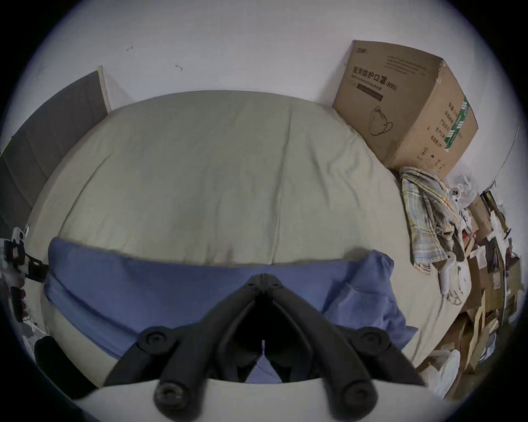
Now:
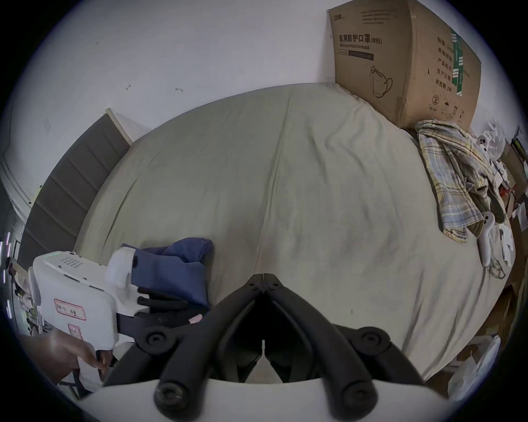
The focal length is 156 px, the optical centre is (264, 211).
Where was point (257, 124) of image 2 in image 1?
[260, 129]
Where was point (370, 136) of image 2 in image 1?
[362, 170]
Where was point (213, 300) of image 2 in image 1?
hidden
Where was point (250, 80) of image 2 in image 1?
[254, 80]
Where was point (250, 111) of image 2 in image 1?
[251, 113]
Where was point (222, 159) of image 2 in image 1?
[222, 158]
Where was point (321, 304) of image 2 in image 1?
hidden
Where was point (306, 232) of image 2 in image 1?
[312, 254]
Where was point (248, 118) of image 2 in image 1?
[249, 119]
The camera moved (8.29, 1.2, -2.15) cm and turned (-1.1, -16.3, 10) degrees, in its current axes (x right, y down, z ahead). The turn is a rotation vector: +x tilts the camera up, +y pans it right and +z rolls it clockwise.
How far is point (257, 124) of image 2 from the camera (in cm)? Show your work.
Same point in image 1: (260, 129)
Lens distortion: too large to triangulate
Estimated depth ≈ 42.7 cm
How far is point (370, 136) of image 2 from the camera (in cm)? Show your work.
Same point in image 1: (362, 170)
Lens distortion: too large to triangulate
Estimated depth ≈ 31.0 cm
